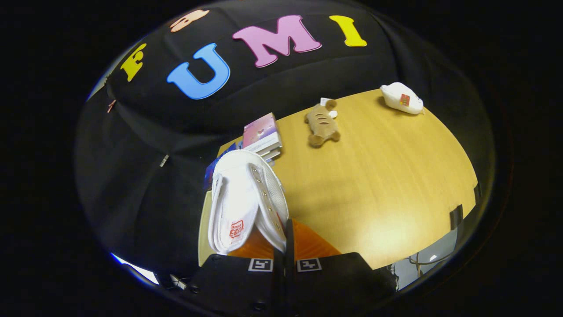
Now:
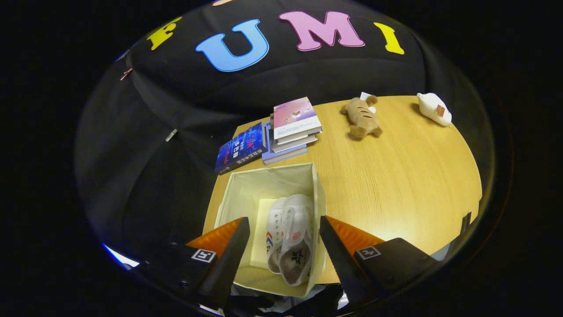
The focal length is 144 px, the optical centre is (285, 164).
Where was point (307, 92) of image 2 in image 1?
[273, 106]
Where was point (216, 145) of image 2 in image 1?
[204, 165]
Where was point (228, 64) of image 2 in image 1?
[198, 92]
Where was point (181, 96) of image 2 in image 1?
[166, 124]
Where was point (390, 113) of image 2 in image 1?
[353, 112]
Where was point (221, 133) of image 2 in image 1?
[209, 153]
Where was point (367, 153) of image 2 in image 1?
[327, 159]
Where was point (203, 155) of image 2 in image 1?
[196, 174]
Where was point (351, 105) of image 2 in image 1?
[311, 113]
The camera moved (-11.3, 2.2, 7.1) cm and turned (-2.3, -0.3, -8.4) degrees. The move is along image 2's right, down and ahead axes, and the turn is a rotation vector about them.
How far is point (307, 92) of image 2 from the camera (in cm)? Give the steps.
In image 1: (273, 106)
Lens distortion: too large to triangulate
Depth by eye ≈ 62.6 cm
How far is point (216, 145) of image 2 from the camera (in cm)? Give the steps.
In image 1: (204, 165)
Lens distortion: too large to triangulate
Depth by eye ≈ 89.3 cm
